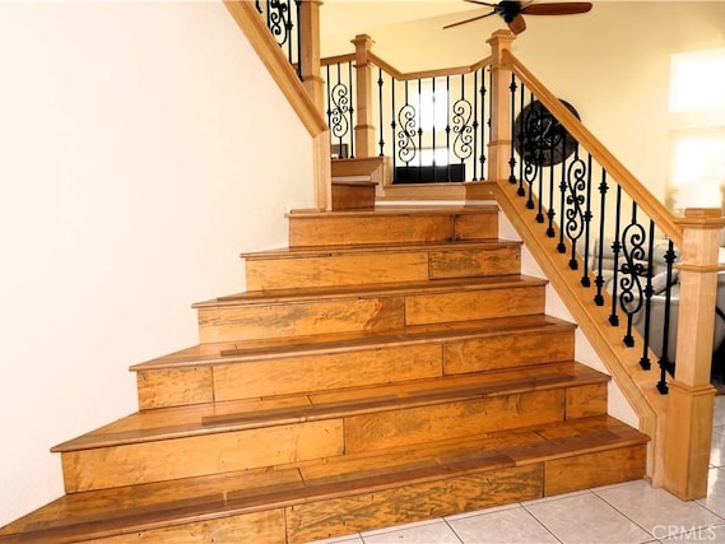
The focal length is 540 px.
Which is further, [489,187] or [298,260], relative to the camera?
[489,187]

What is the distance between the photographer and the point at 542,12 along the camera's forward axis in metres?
4.71

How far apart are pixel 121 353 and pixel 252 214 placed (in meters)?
1.03

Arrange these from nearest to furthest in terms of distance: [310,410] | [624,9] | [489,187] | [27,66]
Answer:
[27,66] < [310,410] < [489,187] < [624,9]

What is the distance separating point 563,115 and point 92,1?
83.1 inches

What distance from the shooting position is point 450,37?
682 centimetres

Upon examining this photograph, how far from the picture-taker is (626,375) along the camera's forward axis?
2337 millimetres

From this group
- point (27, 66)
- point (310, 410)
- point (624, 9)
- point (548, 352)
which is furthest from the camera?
point (624, 9)

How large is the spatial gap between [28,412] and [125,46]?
1.38m

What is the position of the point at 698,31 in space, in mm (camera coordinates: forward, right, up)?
(6173, 3768, 2699)

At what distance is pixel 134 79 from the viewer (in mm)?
2121

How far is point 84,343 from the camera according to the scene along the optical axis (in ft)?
6.40

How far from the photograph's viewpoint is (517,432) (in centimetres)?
228

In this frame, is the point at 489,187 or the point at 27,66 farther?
the point at 489,187

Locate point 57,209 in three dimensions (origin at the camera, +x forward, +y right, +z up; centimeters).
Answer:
(183, -103, 21)

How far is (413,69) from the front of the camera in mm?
7060

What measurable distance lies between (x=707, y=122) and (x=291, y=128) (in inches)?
209

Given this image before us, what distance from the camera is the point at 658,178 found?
6.40m

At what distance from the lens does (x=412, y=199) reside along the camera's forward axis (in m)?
4.54

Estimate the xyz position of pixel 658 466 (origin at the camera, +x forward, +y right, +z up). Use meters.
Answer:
(2.19, 1.17, -0.77)

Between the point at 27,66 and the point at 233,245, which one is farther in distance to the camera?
the point at 233,245

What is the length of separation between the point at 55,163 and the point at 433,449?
1.72 metres

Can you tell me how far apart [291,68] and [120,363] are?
5.97 feet
